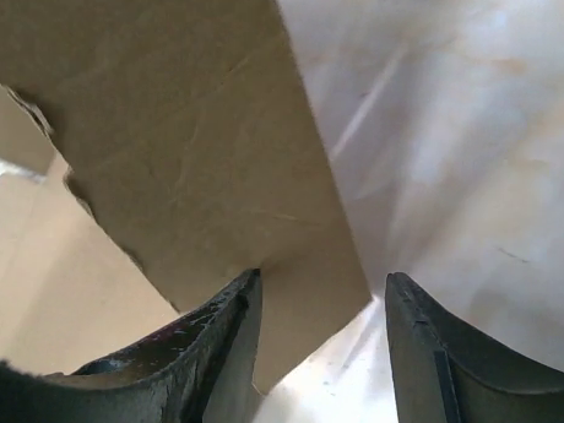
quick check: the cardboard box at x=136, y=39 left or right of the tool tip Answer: Left
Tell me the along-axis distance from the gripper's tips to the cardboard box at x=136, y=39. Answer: Approximately 1.4 centimeters
